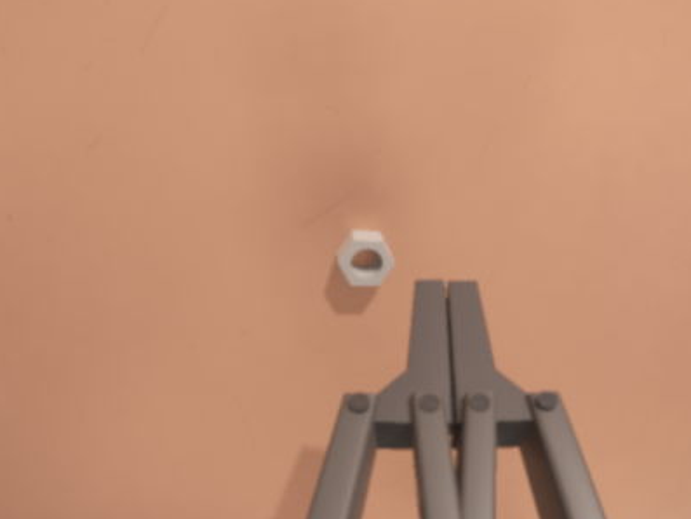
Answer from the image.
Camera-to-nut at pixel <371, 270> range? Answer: 19.3 centimeters
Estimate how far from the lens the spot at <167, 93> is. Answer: 16.2 centimeters
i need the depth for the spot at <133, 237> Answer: 18.5 centimeters
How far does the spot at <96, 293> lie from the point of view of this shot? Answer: 19.4 centimeters
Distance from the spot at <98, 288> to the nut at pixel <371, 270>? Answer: 12.1 centimeters
